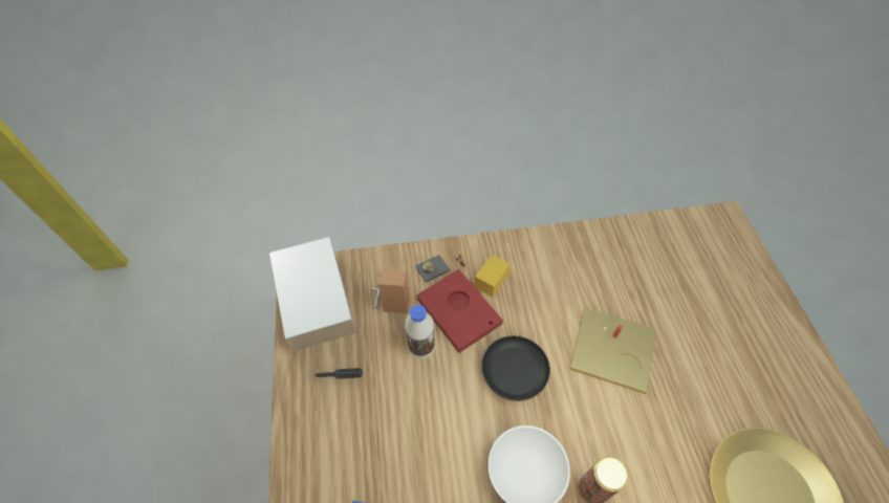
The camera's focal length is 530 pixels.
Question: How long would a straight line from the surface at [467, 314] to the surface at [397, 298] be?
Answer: 0.152 meters

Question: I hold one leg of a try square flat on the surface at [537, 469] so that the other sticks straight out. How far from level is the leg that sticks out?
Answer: 89°

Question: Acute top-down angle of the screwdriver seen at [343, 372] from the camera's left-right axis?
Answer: 3°

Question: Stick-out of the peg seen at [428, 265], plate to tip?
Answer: 0.015 meters

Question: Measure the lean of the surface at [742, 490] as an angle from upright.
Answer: 90°

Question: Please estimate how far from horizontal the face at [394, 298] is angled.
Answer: 90°

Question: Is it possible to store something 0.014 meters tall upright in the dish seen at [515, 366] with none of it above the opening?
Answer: yes

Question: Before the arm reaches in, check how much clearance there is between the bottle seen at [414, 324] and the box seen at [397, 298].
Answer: 0.057 meters

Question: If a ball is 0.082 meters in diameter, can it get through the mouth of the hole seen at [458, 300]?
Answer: no

